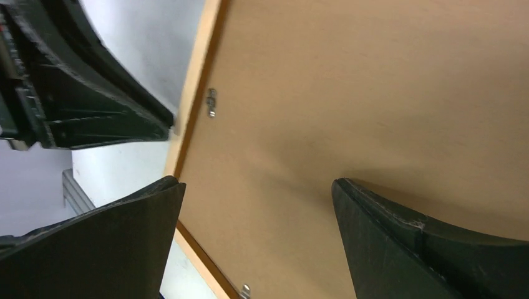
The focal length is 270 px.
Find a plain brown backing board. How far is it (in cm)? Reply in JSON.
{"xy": [373, 93], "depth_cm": 13.6}
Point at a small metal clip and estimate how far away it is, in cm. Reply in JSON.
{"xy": [212, 93], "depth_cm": 20.8}
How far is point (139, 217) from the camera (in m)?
0.100
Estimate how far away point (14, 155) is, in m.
0.476
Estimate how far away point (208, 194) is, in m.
0.233
